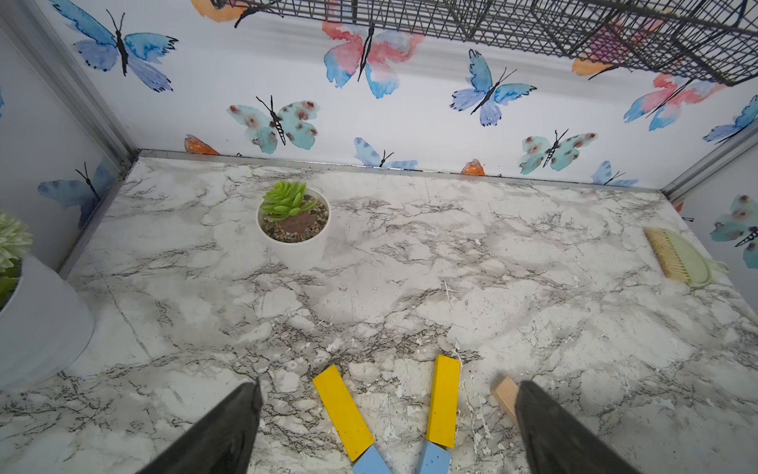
fingertip distance (the small succulent pot @ (296, 236)) (cm) = 26.2
